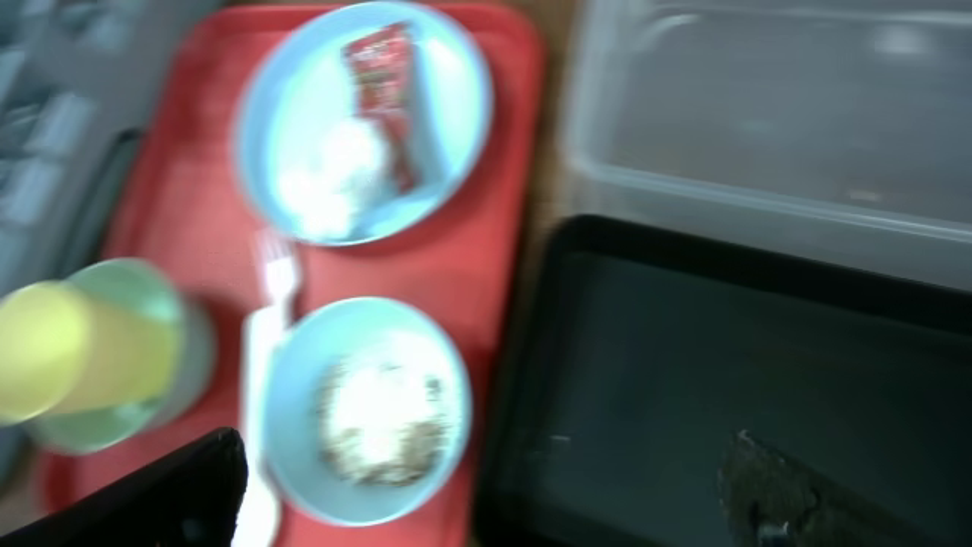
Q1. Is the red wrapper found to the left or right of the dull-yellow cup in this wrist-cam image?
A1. right

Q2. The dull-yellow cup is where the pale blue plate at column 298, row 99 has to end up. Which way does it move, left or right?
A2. left

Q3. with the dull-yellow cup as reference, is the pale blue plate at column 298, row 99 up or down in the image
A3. up

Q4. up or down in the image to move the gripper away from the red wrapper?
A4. down

